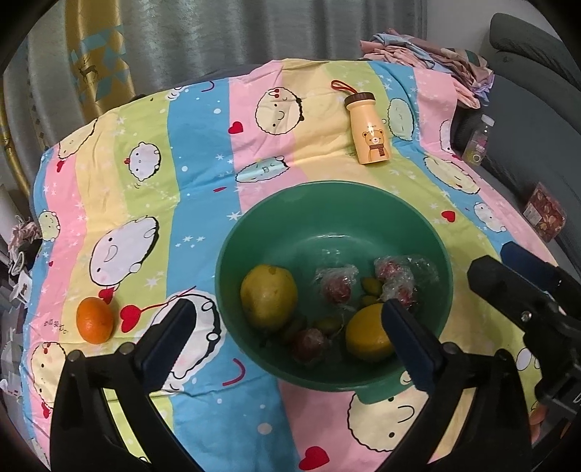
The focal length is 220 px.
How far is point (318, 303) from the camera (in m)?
0.229
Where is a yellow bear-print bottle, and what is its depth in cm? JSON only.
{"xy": [370, 134], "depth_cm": 36.0}
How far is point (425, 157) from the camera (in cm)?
44.6
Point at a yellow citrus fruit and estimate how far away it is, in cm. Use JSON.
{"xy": [367, 337], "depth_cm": 16.1}
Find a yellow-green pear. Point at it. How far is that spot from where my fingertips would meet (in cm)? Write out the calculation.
Where the fingertips would meet: pixel (291, 295), depth ≈ 13.1 cm
Yellow-green pear: pixel (268, 296), depth ≈ 19.1 cm
Forward = object depth - fingertip depth = 19.1 - 13.1 = 6.0 cm
Right of the fingertips ≈ -2.0 cm
Down from the fingertips ≈ 1.7 cm
Straight-line distance = √(forward² + right² + down²) = √(6.0² + (-2.0)² + 1.7²) = 6.5 cm
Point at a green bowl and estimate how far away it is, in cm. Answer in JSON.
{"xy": [326, 189], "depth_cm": 24.6}
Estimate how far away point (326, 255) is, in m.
0.266
